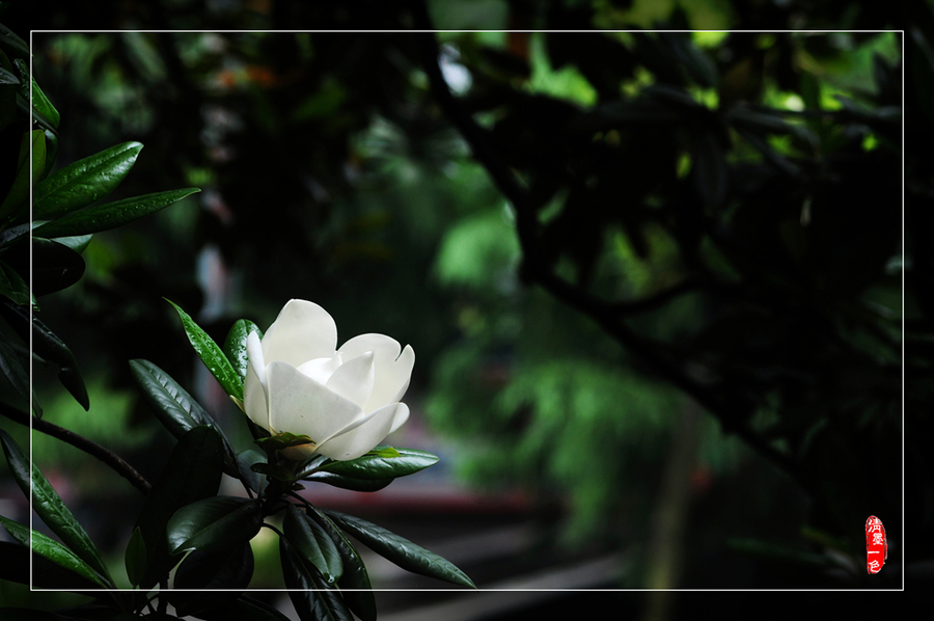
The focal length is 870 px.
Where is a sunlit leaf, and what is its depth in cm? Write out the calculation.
Pixel: (401, 549)
Edge pixels: (324, 512), (475, 587)
Size in the image = sqrt((475 - 324)^2 + (587 - 512)^2) = 169 px
Physical size ≈ 15.5 cm
Depth = focal length * physical size / size in the image = 870 * 15.5 / 169 = 79.8 cm
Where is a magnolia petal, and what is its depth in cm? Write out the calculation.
Pixel: (306, 404)
Edge pixels: (267, 380), (352, 424)
Size in the image = sqrt((352 - 267)^2 + (424 - 380)^2) = 96 px
Physical size ≈ 8.2 cm
Depth = focal length * physical size / size in the image = 870 * 8.2 / 96 = 74.3 cm
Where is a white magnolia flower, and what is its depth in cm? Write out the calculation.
Pixel: (326, 383)
Edge pixels: (247, 354), (407, 414)
Size in the image = sqrt((407 - 247)^2 + (414 - 354)^2) = 171 px
Physical size ≈ 15.0 cm
Depth = focal length * physical size / size in the image = 870 * 15.0 / 171 = 76.3 cm
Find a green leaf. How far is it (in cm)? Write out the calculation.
Pixel: (112, 213)
Edge pixels: (35, 234), (199, 190)
Size in the image = sqrt((199 - 35)^2 + (234 - 190)^2) = 170 px
Physical size ≈ 15.5 cm
Depth = focal length * physical size / size in the image = 870 * 15.5 / 170 = 79.3 cm
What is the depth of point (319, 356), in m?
0.817
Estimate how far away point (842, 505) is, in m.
1.185
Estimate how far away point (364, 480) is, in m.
0.792
